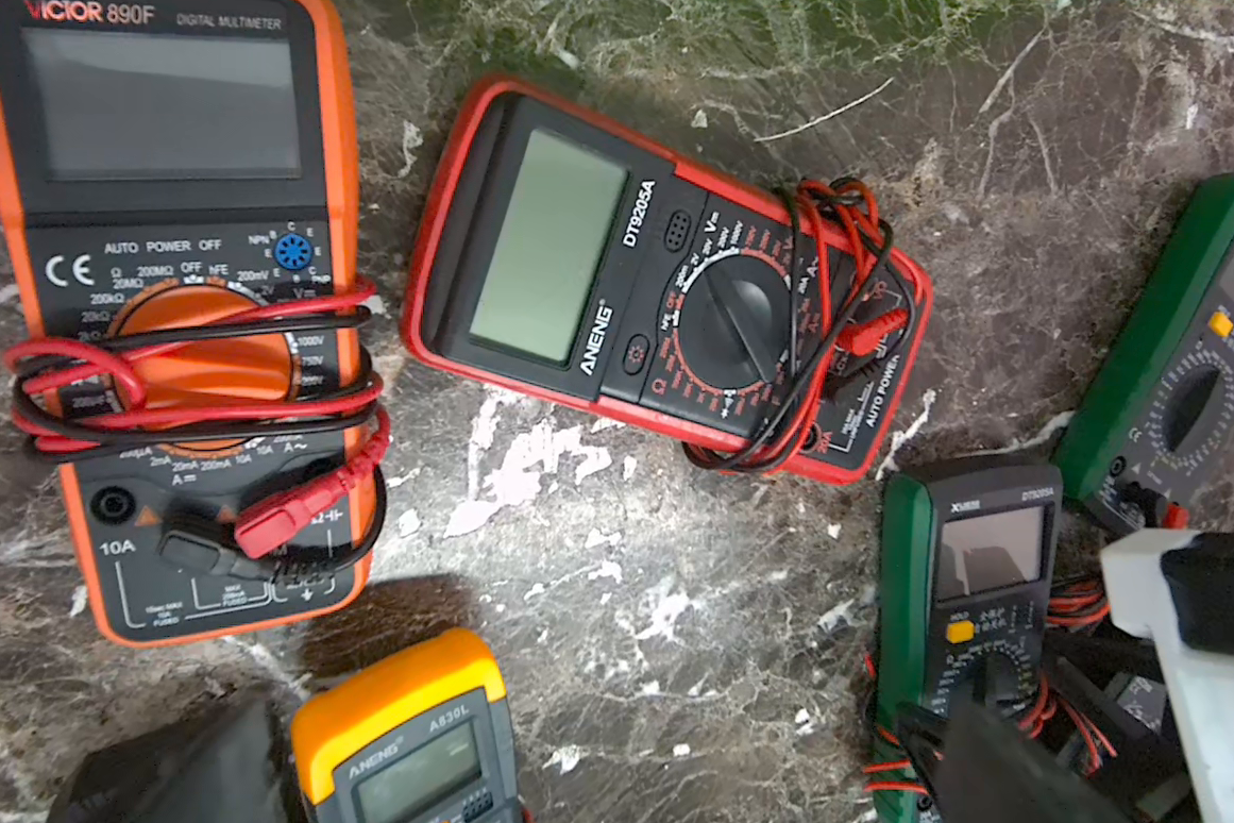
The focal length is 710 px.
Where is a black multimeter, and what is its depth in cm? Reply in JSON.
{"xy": [970, 518], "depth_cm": 31.4}
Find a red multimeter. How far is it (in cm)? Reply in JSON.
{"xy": [609, 283], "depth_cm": 22.7}
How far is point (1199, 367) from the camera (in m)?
0.35
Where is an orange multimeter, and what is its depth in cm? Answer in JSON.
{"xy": [155, 74], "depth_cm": 16.7}
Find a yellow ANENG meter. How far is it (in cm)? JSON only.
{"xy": [404, 744], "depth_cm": 23.1}
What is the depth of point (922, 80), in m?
0.29
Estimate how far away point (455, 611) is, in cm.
26.8
